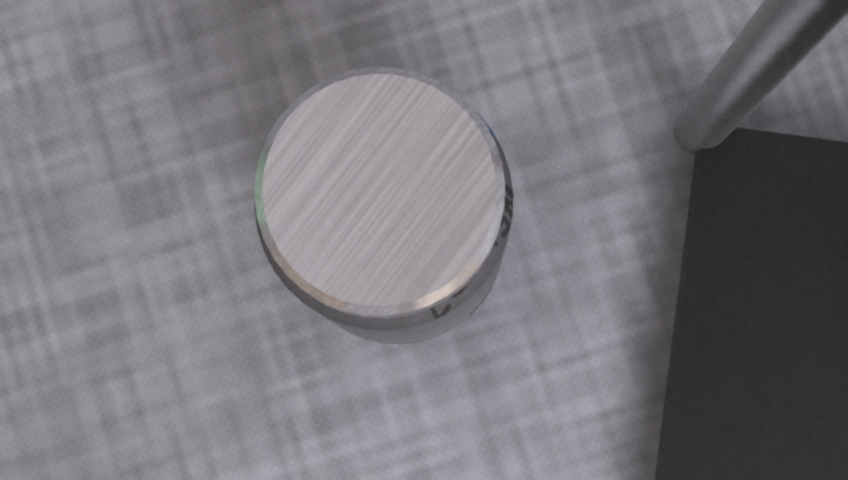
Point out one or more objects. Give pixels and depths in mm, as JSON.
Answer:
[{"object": "jar", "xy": [384, 204], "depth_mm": 339}]

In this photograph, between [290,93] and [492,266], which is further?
[290,93]

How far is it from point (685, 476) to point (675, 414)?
0.056ft

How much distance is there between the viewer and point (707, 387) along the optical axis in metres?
0.43

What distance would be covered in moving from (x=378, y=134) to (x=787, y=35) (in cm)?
9.1

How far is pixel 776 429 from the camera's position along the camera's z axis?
42.8cm

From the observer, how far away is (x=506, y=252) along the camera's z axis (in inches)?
17.57

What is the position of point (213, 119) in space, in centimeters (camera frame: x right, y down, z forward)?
(-6.2, -3.5, 45.3)

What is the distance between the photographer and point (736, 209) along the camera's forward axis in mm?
434

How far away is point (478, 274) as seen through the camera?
1.164 feet

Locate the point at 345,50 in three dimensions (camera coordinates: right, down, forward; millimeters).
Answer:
(-23, -56, 454)

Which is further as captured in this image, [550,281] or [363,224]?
[550,281]

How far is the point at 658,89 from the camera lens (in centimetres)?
45.0

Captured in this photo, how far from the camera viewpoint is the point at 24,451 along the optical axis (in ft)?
1.46

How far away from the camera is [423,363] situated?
44.4cm

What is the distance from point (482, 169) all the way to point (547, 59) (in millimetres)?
121

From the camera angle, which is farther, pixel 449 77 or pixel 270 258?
pixel 449 77

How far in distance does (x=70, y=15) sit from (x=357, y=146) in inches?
6.06
